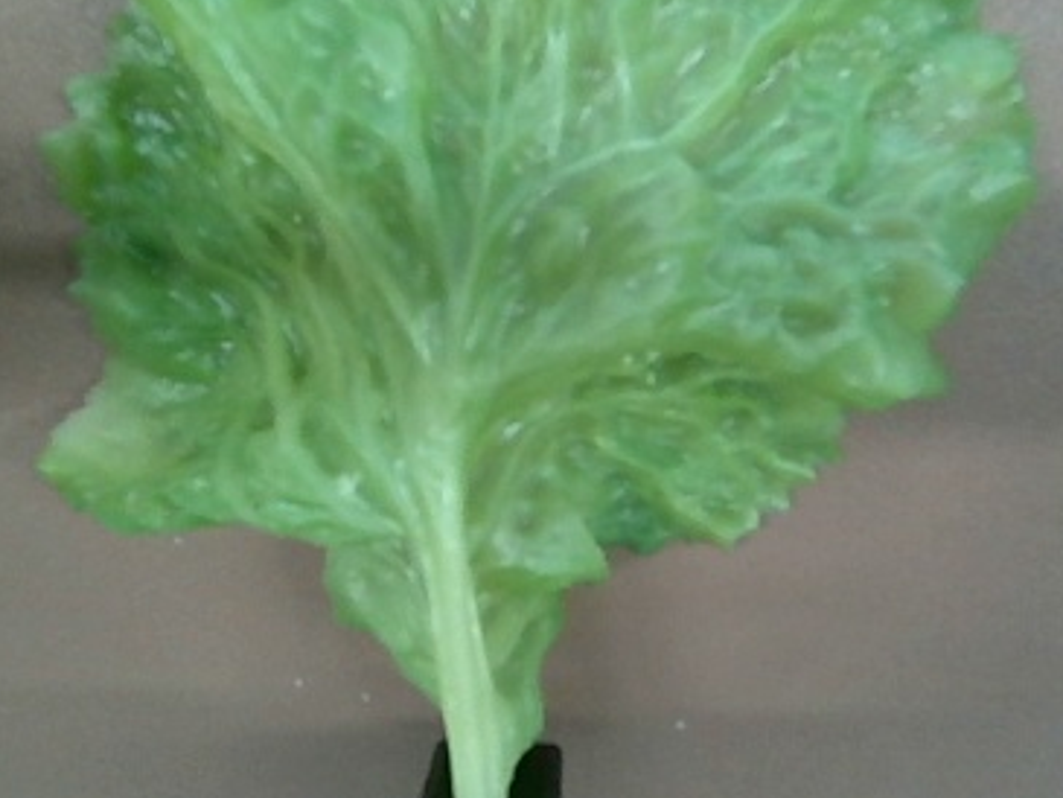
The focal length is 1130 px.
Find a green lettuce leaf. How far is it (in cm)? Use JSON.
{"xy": [548, 144], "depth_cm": 12.4}
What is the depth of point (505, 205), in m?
0.12
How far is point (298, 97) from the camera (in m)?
0.12
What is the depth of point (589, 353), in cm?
12.9
